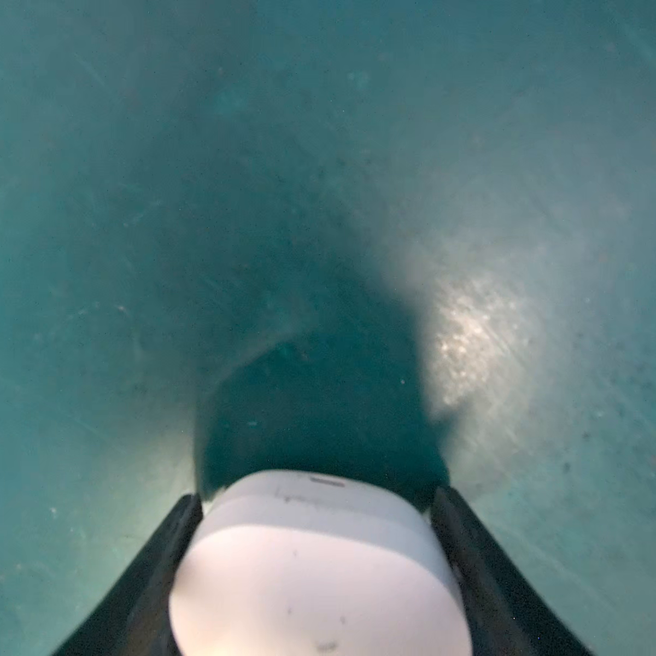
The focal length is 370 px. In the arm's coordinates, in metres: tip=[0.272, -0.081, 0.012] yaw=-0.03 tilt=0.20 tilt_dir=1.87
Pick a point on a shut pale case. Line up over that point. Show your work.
Shut pale case: pixel (316, 567)
Where the gripper would land: (301, 509)
Offset right in the image ~ 0.005 m
Offset up in the image ~ 0.008 m, after correcting for the viewing angle (in raw pixels, the point is below the landing spot)
Image right, in the arm's axes = (cos(yaw), sin(yaw)) = (cos(-0.03), sin(-0.03)) = (1.000, -0.030)
Image up, in the arm's axes = (-sin(yaw), cos(yaw)) = (0.030, 1.000)
Move = offset right * image right + offset up * image up = 0.005 * (1.000, -0.030) + 0.008 * (0.030, 1.000) = (0.005, 0.008) m
New position = tip + move = (0.272, -0.081) + (0.005, 0.008) = (0.277, -0.073) m
Length of the move = sqrt(0.005**2 + 0.008**2) = 0.009 m
Lined up to begin with (within 0.02 m)? 0.009 < 0.02, so yes
